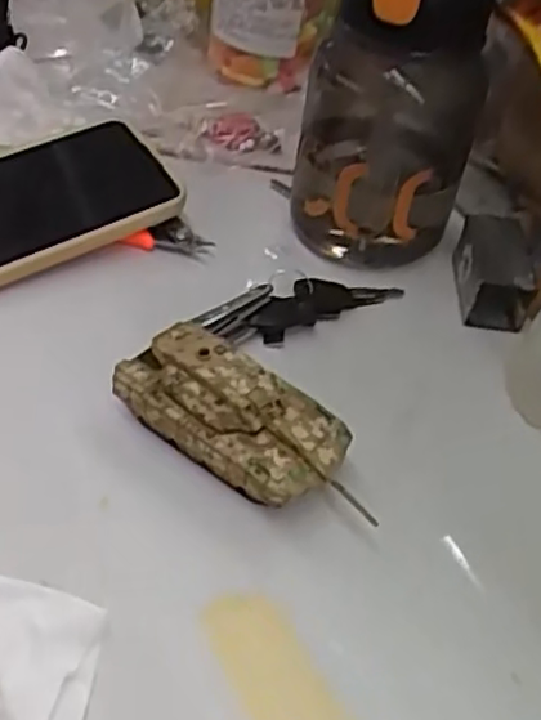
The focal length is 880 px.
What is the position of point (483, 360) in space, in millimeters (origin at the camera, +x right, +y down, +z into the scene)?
(104, 0, 437)

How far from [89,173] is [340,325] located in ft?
0.535

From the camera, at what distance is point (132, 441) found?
14.72 inches

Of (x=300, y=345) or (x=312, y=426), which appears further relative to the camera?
(x=300, y=345)

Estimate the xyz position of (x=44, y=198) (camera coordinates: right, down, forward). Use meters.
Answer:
(-0.120, -0.086, 0.462)

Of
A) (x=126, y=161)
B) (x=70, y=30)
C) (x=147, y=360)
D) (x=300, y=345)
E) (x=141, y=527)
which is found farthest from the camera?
(x=70, y=30)

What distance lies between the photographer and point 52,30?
2.126ft

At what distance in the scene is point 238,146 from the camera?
1.761 feet

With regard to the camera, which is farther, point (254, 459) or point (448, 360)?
point (448, 360)

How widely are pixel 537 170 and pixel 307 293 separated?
143 mm

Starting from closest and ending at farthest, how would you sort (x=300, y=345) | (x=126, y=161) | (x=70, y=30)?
(x=300, y=345) < (x=126, y=161) < (x=70, y=30)

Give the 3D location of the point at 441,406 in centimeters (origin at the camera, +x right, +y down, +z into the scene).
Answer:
(7.9, 2.2, 41.3)

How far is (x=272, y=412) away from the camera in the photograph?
0.355 m

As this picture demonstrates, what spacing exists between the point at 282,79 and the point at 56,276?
24.9cm

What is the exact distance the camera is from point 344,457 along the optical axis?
36.1 centimetres

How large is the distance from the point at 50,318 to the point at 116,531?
0.128 m

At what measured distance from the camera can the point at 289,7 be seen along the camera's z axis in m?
0.570

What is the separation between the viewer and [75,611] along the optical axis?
304 millimetres

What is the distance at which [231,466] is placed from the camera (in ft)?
1.143

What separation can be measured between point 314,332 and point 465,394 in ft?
0.257

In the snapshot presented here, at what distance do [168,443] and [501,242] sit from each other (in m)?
0.210

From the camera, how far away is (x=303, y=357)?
16.67 inches

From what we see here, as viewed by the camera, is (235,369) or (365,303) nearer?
(235,369)
